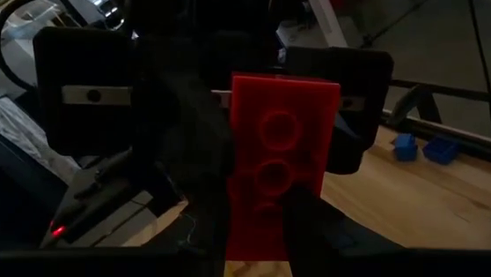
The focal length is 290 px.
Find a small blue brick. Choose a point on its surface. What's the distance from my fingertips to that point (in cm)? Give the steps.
Where the fingertips would meet: pixel (256, 189), depth ≈ 10.9 cm
Small blue brick: pixel (440, 151), depth ≈ 41.7 cm
Ahead = object depth − fingertip depth = 41.7 − 10.9 = 30.8 cm
Right of the fingertips ≈ 30.1 cm
Down from the fingertips ≈ -0.3 cm
Total distance = √(ahead² + right² + down²) = √(30.8² + 30.1² + (-0.3)²) = 43.1 cm
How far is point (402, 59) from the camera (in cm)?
236.1
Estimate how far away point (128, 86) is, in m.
0.140
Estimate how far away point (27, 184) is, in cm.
333.5
